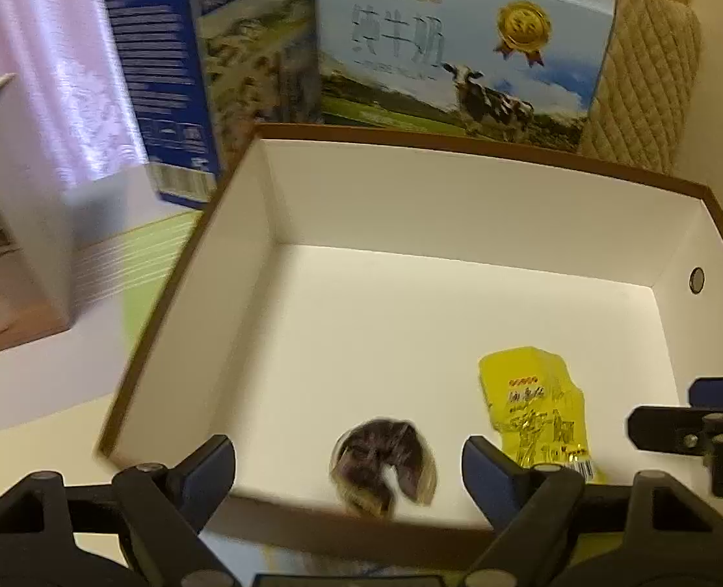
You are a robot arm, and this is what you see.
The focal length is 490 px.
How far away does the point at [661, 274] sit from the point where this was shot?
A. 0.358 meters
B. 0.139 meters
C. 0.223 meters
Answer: A.
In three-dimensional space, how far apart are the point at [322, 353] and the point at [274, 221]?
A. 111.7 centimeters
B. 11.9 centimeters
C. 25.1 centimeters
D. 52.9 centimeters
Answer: B.
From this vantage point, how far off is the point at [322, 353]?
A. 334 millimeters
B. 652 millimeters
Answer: A.
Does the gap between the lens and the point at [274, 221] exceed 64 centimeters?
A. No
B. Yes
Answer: A.
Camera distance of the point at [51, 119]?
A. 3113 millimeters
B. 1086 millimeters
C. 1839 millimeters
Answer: B.
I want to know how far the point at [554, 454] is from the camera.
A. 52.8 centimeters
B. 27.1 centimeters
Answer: B.
